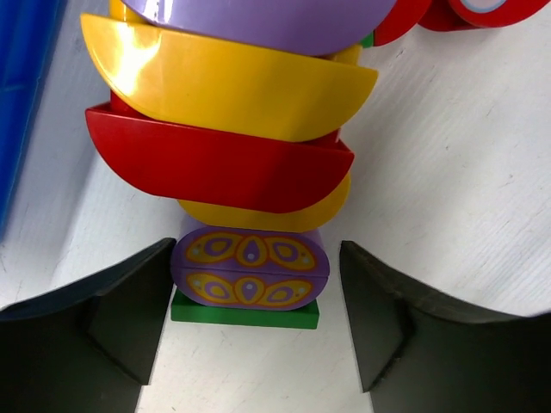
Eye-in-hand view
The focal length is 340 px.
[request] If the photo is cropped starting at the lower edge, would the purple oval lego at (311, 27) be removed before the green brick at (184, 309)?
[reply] no
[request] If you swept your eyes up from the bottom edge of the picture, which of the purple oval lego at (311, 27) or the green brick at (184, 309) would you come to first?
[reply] the green brick
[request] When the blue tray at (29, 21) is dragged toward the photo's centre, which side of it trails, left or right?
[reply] left
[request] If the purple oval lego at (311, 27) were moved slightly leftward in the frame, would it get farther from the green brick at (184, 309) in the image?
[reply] no
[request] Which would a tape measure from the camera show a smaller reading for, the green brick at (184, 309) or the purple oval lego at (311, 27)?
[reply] the purple oval lego
